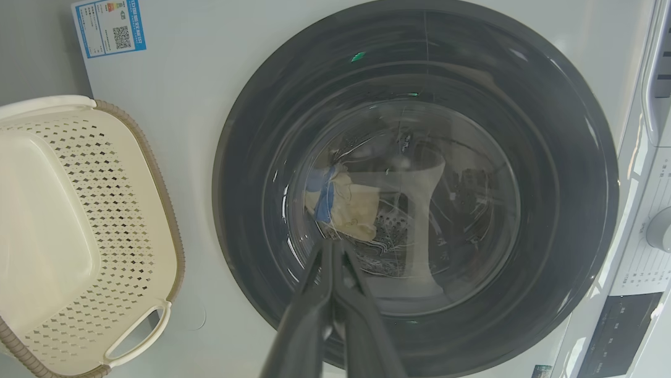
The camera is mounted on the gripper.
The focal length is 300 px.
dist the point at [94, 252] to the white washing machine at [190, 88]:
27.5 cm.
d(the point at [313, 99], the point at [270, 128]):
5.7 cm.
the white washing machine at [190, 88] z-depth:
32.0 cm.
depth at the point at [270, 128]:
32.7 cm.
